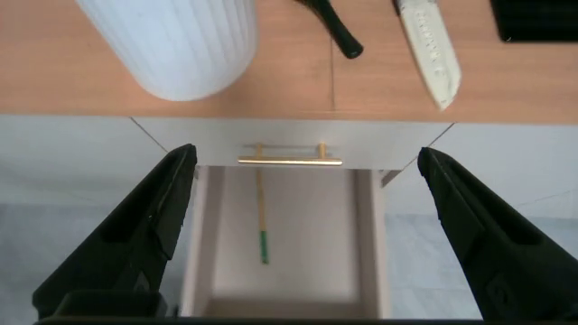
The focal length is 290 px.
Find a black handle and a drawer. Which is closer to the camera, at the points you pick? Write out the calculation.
Black handle: at (349, 46), depth ≈ 33.5 cm
Drawer: at (321, 280), depth ≈ 64.0 cm
Comparison: 33.5 < 64.0
Closer: black handle
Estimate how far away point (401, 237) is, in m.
1.02
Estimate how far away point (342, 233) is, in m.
0.66
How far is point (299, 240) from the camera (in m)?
0.67
